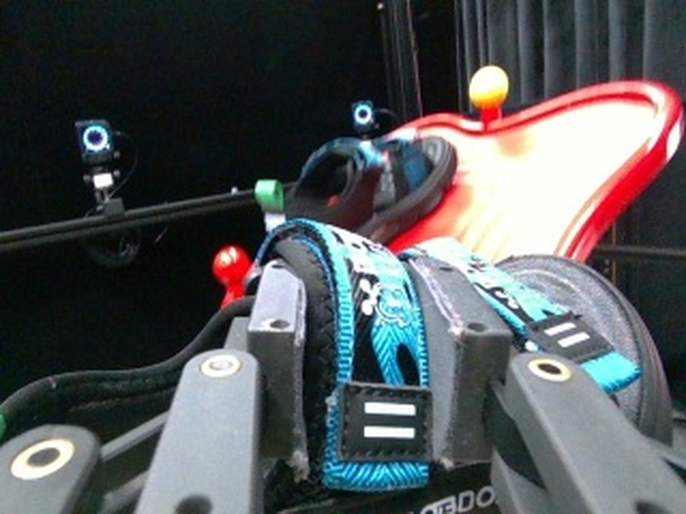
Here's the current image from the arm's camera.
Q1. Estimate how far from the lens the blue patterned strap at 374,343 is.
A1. Depth: 9.2 cm.

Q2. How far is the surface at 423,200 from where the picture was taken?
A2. Estimated at 34.0 cm.

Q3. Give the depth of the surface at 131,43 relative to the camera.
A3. The camera is 115.4 cm from the surface at 131,43.

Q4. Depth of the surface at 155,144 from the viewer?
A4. Maybe 122.0 cm.

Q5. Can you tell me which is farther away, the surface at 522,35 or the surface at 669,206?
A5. The surface at 522,35 is the farther one.

